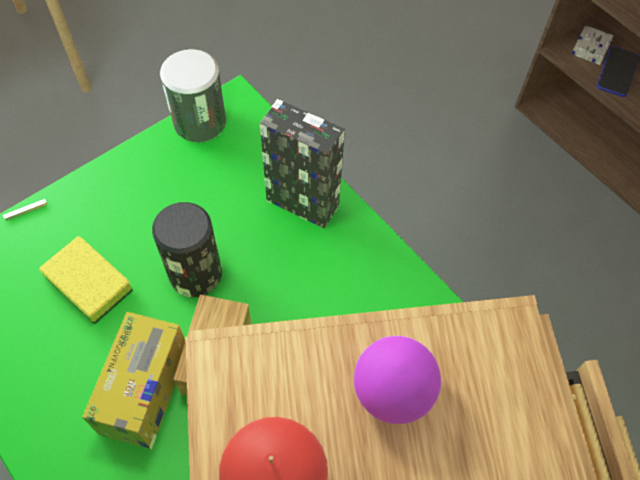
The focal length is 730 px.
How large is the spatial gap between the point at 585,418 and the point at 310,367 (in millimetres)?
241

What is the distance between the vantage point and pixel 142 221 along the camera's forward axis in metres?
0.941

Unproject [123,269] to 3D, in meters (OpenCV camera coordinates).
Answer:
(-0.245, 0.037, 0.907)

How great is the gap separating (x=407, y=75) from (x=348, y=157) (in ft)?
1.099

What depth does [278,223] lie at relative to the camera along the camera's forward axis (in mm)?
944

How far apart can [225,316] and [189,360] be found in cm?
26.6

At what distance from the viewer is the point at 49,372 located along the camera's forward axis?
84.1 cm

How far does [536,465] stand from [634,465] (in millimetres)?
265

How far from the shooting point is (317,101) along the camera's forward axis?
201.0cm

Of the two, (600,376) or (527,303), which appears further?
(600,376)

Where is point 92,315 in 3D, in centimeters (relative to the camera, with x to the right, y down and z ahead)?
(-26.7, 8.8, 85.1)

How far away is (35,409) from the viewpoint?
0.819m

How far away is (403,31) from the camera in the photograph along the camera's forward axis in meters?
2.145

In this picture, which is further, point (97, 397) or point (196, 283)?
point (196, 283)

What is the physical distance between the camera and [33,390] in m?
0.830

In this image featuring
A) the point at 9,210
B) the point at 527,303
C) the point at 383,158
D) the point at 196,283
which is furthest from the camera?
the point at 383,158

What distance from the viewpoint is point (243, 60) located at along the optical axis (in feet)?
6.819
